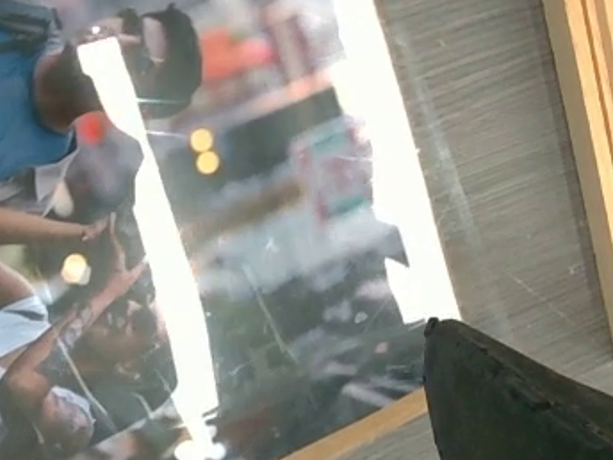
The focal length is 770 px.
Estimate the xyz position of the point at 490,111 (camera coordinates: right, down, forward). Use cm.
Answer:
(7.6, -5.0, 33.8)

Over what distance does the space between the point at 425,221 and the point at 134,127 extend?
13.1 cm

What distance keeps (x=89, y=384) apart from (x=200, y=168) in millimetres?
93

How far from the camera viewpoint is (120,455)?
30.0cm

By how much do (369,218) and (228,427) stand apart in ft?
0.340

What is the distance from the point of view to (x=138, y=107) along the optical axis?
0.893 feet

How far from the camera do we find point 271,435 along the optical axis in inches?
12.83

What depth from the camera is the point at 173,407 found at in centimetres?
30.5

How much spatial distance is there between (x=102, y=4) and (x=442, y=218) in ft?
0.544

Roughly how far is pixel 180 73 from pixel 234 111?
0.082 feet

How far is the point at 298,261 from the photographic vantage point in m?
0.312

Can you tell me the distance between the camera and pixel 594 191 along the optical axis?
14.40 inches

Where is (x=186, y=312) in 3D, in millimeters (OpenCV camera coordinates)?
(-48, 32, 298)

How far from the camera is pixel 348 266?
1.058ft

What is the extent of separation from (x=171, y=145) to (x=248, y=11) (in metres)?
0.056

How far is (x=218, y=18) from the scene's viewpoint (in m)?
0.277

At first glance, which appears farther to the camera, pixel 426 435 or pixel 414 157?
pixel 426 435

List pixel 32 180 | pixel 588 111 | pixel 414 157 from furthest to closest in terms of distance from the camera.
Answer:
pixel 588 111
pixel 414 157
pixel 32 180

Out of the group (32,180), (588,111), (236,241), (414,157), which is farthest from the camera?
(588,111)

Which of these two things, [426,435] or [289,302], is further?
[426,435]

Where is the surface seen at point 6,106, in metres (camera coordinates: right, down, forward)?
(-0.103, -0.043, 0.253)

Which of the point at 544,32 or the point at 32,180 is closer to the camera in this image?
the point at 32,180

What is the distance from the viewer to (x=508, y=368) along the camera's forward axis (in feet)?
0.372
